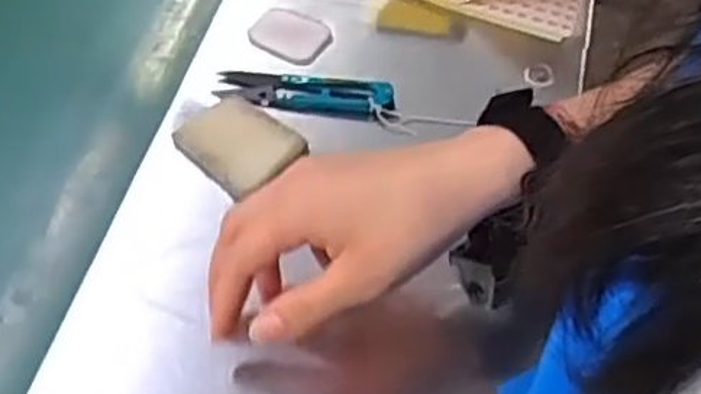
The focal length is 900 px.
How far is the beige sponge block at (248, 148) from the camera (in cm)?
51.9
